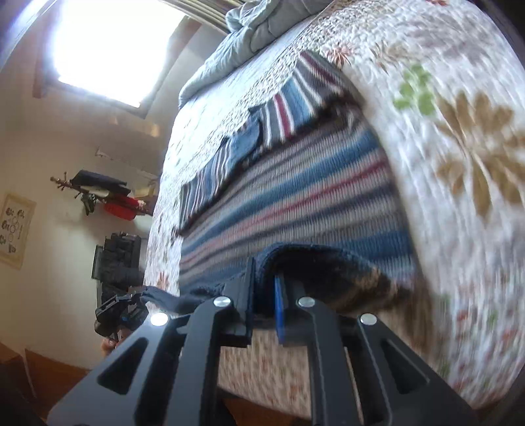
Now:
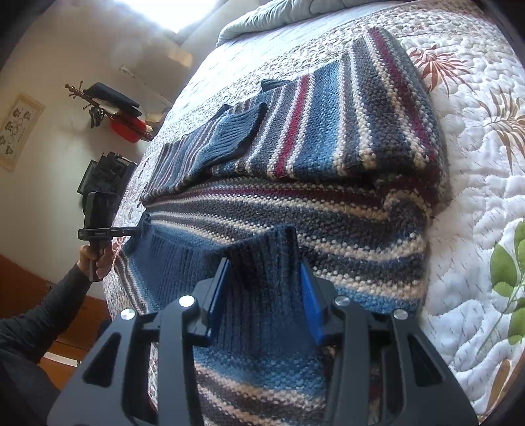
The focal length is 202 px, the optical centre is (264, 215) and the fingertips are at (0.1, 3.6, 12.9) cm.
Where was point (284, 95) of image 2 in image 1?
[268, 108]
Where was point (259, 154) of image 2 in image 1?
[272, 136]
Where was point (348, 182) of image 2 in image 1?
[321, 122]
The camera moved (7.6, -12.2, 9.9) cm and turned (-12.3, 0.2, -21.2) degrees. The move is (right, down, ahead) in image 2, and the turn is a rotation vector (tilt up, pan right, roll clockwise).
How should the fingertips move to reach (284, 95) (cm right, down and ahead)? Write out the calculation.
Match in image 1: (268, 108)
Lens distortion: significant, but it mostly cancels in the depth
Corrected for the turn = (268, 108) rotated by (12.3, -0.2, 21.2) degrees = (321, 56)
Disparity in y = 56 - 95 = -39 px
Pixels from centre = 56 - 215 = -159 px
Depth = (focal length * move down - pixels from centre * move ahead) / disparity = (202 * (-12.2) - (-159) * 9.9) / (-39) = (-2464.4 - (-1574.1)) / (-39) = -890.3 / (-39) = 22.8 cm
Right of the camera ~ 2.7 cm
Down from the camera ~ -15.7 cm
Offset = (right, down, depth) - fingertips = (2.7, -15.7, 22.8) - (0.1, 3.6, 12.9) = (2.6, -19.3, 9.9) cm
Between the fingers? no
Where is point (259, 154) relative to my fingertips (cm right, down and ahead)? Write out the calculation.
Match in image 1: (272, 136)
Lens distortion: small
Corrected for the turn = (272, 136) rotated by (12.3, -0.2, 21.2) degrees = (312, 91)
Disparity in y = 91 - 154 = -63 px
Pixels from centre = 91 - 215 = -124 px
Depth = (focal length * move down - pixels from centre * move ahead) / disparity = (202 * (-12.2) - (-124) * 9.9) / (-63) = (-2464.4 - (-1227.6)) / (-63) = -1236.8 / (-63) = 19.6 cm
Right of the camera ~ -0.5 cm
Down from the camera ~ -6.1 cm
Offset = (right, down, depth) - fingertips = (-0.5, -6.1, 19.6) - (0.1, 3.6, 12.9) = (-0.6, -9.7, 6.7) cm
Between the fingers? no
